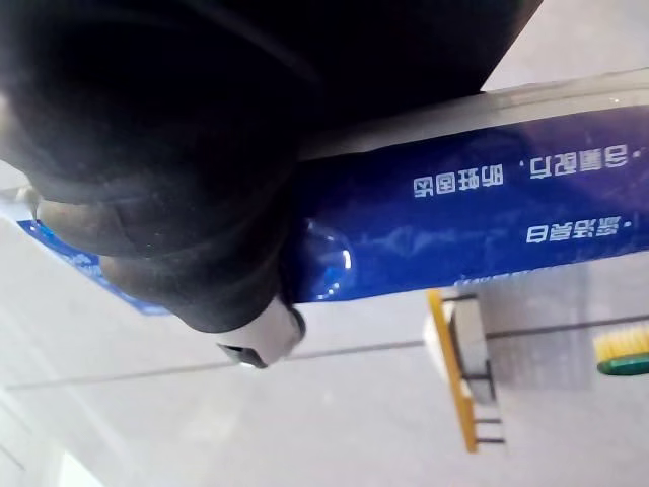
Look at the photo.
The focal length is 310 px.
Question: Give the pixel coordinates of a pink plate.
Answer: no pink plate in view

Question: Does the photo show a blue tube? True or false?
Answer: true

Question: Estimate the true distance between pixel (x=548, y=226) and pixel (x=382, y=218).
Answer: 4.3cm

Question: Could you tell me how far apart pixel (x=415, y=231) and pixel (x=509, y=230) really are?
Answer: 2.4cm

